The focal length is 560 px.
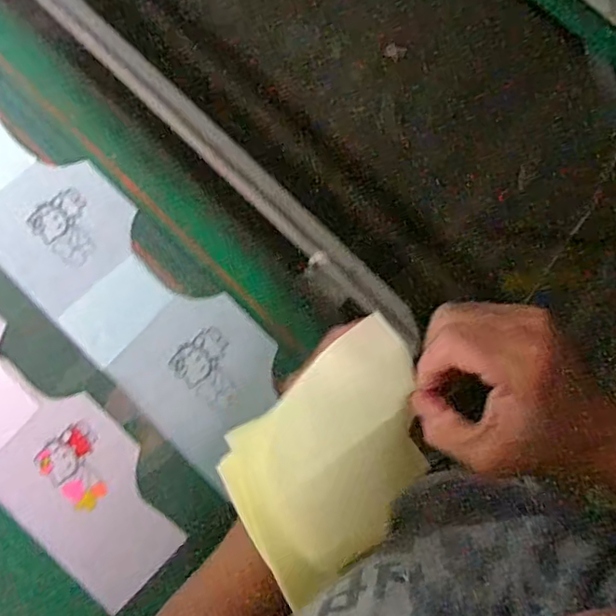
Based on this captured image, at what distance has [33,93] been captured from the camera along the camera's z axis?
669 millimetres

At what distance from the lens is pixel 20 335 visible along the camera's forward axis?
0.62 meters

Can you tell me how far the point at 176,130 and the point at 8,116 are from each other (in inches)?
7.82

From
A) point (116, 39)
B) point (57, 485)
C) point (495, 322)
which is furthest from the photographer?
point (116, 39)

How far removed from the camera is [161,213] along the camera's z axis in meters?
0.64

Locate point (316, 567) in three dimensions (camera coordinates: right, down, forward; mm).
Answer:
(6, 180, 386)

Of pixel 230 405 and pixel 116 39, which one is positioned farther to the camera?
pixel 116 39

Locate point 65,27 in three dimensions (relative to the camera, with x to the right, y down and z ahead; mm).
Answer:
(-293, -339, 678)

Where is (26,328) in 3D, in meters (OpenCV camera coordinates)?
(-0.312, 0.023, 0.618)

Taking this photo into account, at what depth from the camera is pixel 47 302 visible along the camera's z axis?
0.62 meters

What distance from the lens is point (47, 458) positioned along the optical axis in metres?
0.59

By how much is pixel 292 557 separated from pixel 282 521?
2.9 centimetres

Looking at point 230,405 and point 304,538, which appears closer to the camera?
point 304,538

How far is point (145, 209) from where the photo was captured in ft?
2.10

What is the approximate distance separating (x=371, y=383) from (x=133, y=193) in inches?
16.16

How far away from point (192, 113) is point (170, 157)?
2.54 inches

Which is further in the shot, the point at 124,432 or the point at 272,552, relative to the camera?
the point at 124,432

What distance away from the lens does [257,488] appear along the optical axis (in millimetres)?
409

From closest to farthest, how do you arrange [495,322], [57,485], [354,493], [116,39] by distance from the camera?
[495,322] < [354,493] < [57,485] < [116,39]

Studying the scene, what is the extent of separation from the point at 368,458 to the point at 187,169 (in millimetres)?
426

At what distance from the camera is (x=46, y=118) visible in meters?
0.66

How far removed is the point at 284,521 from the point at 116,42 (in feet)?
1.99

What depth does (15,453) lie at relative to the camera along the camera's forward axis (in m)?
0.59
